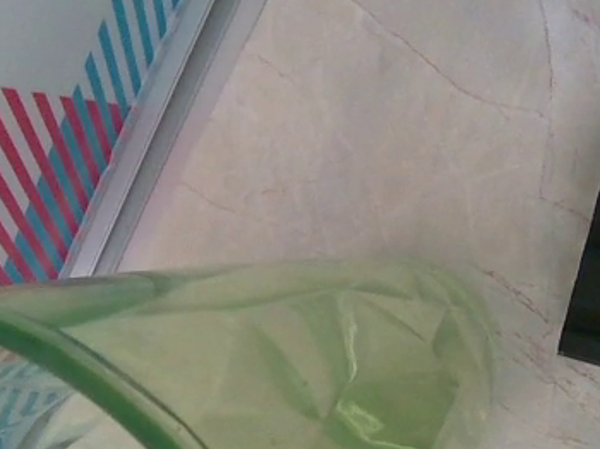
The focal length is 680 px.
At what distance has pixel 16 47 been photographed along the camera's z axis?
0.714 feet

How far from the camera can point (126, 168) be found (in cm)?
27.6

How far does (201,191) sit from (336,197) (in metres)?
0.04

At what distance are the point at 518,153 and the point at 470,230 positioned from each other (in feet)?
0.08

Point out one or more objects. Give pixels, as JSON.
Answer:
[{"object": "green cup", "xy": [324, 374]}]

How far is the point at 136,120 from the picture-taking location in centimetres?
27.4

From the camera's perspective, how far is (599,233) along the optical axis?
0.482 feet

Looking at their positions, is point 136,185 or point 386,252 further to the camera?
point 136,185

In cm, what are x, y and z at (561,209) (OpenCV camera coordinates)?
(6.6, -0.4, 16.7)

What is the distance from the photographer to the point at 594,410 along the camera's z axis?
0.17m

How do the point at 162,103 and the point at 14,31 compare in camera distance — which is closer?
the point at 14,31

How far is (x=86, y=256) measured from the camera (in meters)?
0.29

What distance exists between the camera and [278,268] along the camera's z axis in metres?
0.20

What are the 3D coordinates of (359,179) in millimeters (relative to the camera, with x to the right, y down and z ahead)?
(17, -13, 190)

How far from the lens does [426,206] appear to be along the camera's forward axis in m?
0.18

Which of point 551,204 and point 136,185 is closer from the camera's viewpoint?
point 551,204

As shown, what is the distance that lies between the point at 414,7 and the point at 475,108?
1.26 inches

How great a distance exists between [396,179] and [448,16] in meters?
0.04
